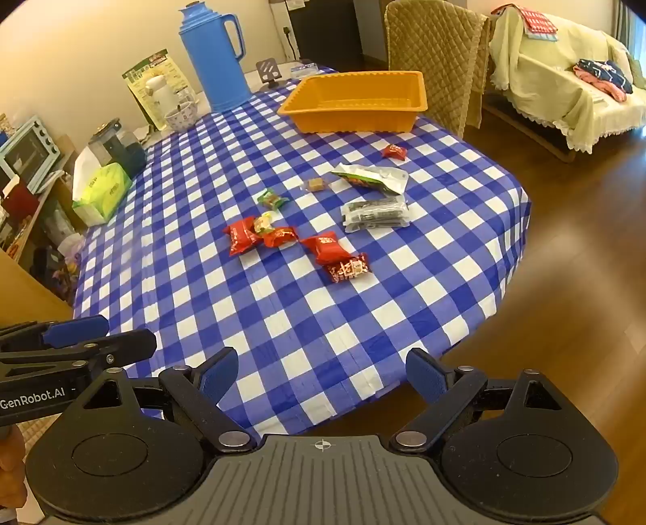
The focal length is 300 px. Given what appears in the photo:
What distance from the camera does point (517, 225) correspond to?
1.312 ft

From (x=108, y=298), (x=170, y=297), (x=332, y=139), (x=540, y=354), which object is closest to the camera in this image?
(x=170, y=297)

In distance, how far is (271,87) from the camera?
0.77 meters

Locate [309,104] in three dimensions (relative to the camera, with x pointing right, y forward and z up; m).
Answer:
(-0.030, 0.596, 0.392)

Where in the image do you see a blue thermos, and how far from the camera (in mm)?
(218,56), 614 mm

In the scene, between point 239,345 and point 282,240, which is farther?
point 282,240

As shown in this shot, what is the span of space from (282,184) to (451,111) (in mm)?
785

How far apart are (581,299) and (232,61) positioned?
1.57 m

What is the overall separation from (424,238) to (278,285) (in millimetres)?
192

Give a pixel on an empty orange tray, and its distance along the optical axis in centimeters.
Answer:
[355,101], 61.0 centimeters

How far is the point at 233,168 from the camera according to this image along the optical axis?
53.8 centimetres

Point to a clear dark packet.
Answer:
(375,213)

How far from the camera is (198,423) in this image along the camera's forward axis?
2.37 inches

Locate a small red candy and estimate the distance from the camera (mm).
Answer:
[395, 151], 449 mm

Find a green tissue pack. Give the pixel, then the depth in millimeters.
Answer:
(103, 194), 541 millimeters

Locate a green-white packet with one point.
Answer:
(372, 177)

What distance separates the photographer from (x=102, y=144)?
553mm

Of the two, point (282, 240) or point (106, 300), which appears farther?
point (106, 300)

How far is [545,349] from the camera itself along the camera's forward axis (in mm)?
900

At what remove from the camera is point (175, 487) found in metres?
0.04

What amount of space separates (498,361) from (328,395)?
0.92 metres

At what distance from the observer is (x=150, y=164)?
2.197 ft

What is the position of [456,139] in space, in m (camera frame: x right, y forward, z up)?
(0.245, 0.469, 0.254)
